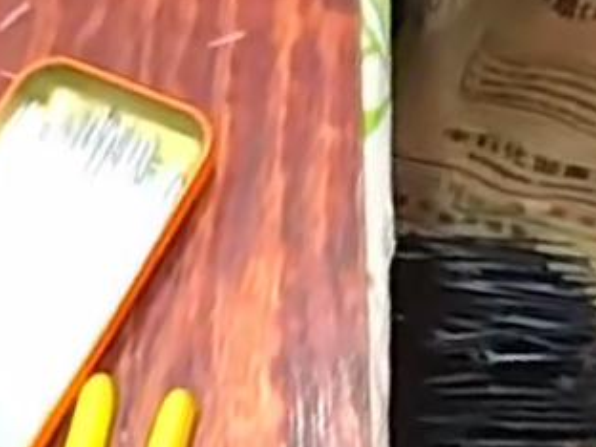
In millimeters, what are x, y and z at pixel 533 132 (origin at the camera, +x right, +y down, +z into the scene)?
(187, -72, 1117)

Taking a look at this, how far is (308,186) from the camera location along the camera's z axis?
1.584 ft

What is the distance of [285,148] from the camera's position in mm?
491

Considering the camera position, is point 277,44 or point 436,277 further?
point 436,277

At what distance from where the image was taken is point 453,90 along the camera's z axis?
43.96 inches

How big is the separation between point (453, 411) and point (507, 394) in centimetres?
4.4

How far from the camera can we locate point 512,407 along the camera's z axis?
43.09 inches

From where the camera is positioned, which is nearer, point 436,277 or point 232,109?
point 232,109

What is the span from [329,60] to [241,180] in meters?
0.06

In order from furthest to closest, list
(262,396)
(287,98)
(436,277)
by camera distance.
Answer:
(436,277) > (287,98) > (262,396)

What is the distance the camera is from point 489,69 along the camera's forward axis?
1.08 metres

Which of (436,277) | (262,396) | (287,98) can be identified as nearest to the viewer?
(262,396)

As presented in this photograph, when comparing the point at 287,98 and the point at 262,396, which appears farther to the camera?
the point at 287,98

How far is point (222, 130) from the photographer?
19.63 inches

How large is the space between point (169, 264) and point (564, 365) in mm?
671

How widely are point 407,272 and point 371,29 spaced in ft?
2.06

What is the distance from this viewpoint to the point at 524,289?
115.7 centimetres

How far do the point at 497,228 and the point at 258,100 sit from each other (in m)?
0.76

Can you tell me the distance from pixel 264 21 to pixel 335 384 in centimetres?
13.9

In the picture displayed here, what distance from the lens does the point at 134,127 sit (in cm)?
49.4

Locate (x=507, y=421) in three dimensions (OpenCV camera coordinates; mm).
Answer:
(161, 152, 1095)

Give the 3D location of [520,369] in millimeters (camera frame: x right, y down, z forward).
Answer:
(171, 112, 1092)

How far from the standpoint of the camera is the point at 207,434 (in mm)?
452
